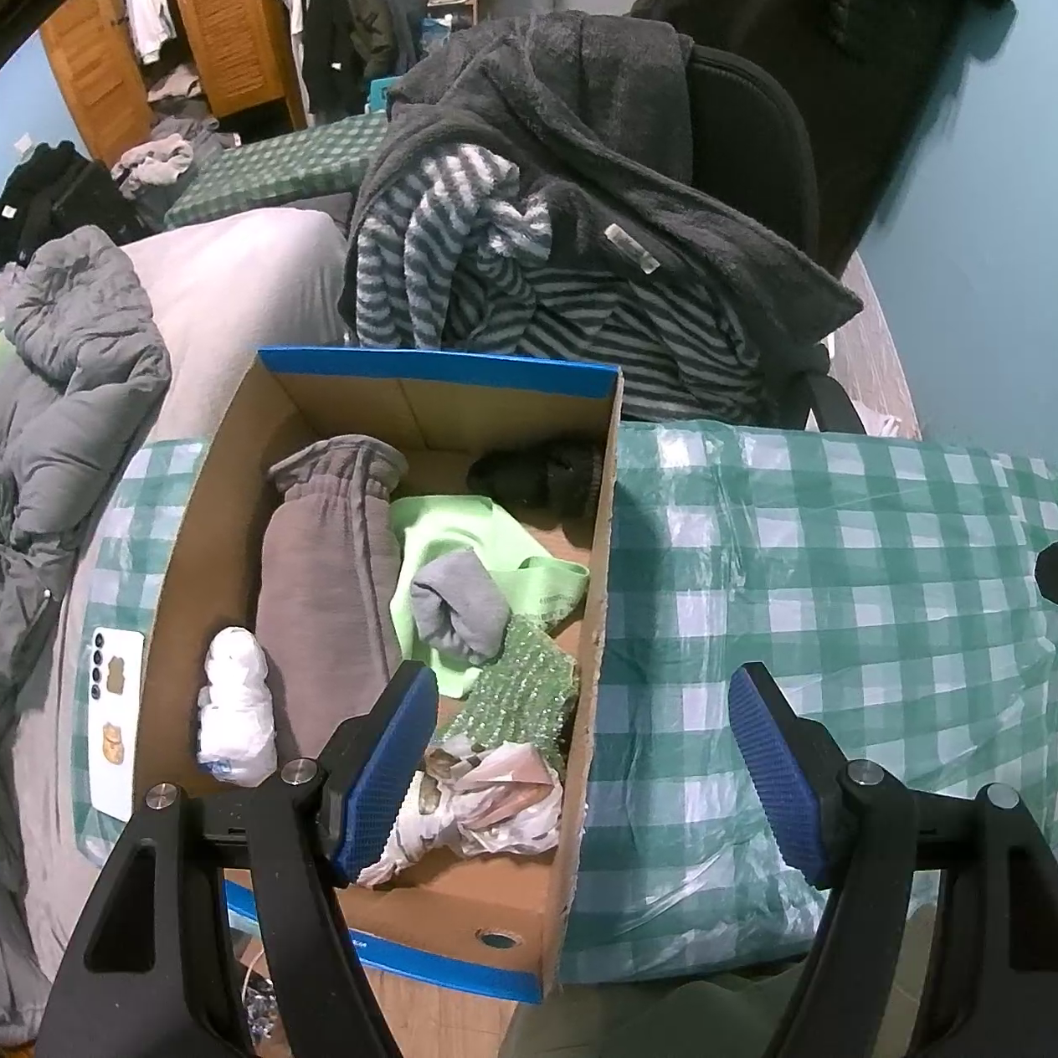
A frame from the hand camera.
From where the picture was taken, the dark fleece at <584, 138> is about 0.346 meters away.
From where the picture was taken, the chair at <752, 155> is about 0.371 meters away.
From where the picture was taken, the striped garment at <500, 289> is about 0.477 meters away.
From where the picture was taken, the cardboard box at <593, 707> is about 0.194 meters away.
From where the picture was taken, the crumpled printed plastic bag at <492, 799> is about 0.242 meters away.
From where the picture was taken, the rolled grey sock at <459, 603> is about 0.276 meters away.
